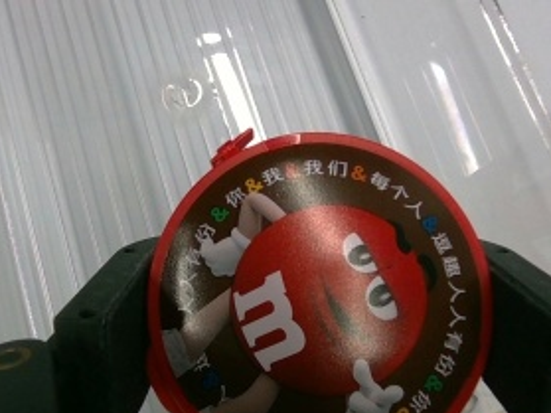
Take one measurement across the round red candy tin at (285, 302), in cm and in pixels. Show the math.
Real size ≈ 6.4 cm
Endpoints: (149, 302), (488, 302)
Size in pixels = 488 − 149 = 339 px
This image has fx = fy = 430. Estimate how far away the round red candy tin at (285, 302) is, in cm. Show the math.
Distance from the camera = focal length × real size / size in pixels = 430 × 6.4 / 339 = 8.1 cm
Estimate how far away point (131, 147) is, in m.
0.170
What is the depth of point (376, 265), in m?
0.081
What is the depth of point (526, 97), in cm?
19.1
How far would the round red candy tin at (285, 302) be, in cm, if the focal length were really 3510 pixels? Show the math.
Distance from the camera = focal length × real size / size in pixels = 3510 × 6.4 / 339 = 66.3 cm
